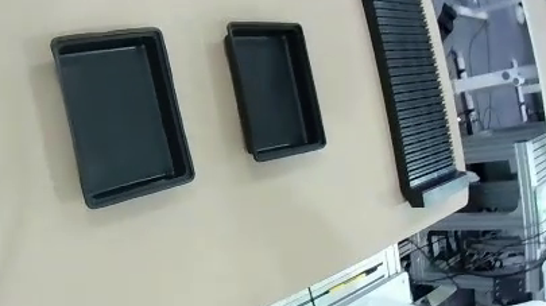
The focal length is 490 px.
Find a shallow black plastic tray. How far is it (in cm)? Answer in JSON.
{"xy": [130, 144], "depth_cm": 56.1}
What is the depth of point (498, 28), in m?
3.051
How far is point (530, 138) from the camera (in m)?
1.578
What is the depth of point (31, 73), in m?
0.500
